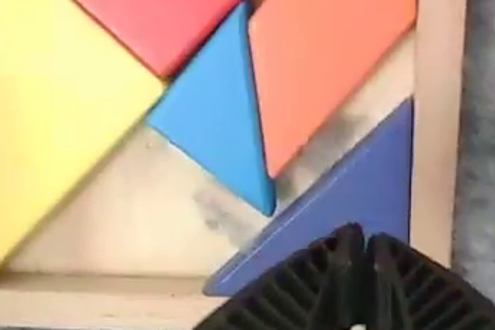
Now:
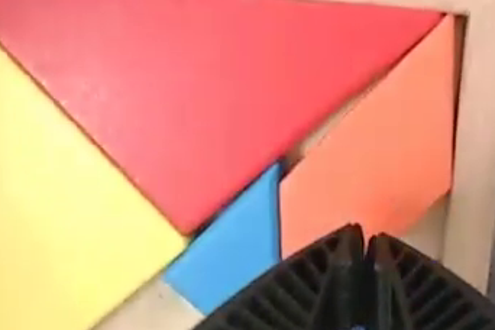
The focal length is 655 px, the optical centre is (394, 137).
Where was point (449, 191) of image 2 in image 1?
[415, 24]
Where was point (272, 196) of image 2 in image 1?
[243, 35]
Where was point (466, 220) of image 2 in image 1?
[435, 52]
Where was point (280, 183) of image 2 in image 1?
[248, 22]
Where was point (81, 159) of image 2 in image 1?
[54, 12]
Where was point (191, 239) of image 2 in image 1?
[169, 82]
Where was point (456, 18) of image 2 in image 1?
out of view
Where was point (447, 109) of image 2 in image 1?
out of view
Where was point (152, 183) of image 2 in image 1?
[124, 31]
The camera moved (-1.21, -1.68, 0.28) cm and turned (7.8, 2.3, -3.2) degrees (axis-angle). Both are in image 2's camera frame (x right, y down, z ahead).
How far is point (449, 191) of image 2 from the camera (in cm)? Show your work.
Match in image 1: (415, 24)
Lens distortion: small
Without the rotation = (415, 24) rotated by (-7.8, -2.3, 3.2) degrees = (392, 115)
Shift in y = 115 − 191 = -76 px
Pixels from centre = 115 − 137 = -22 px
Depth = (focal length × move down − pixels from centre × move ahead) ÷ shift = (655 × (-1.68) − (-22) × 0.28) ÷ (-76) = (-1100.4 − (-6.16)) ÷ (-76) = -1094.24 ÷ (-76) = 14.4 cm
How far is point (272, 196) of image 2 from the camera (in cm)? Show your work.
Match in image 1: (243, 35)
Lens distortion: small
Without the rotation = (243, 35) rotated by (-7.8, -2.3, 3.2) degrees = (221, 115)
Shift in y = 115 − 196 = -81 px
Pixels from centre = 115 − 137 = -22 px
Depth = (focal length × move down − pixels from centre × move ahead) ÷ shift = (655 × (-1.68) − (-22) × 0.28) ÷ (-81) = (-1100.4 − (-6.16)) ÷ (-81) = -1094.24 ÷ (-81) = 13.5 cm
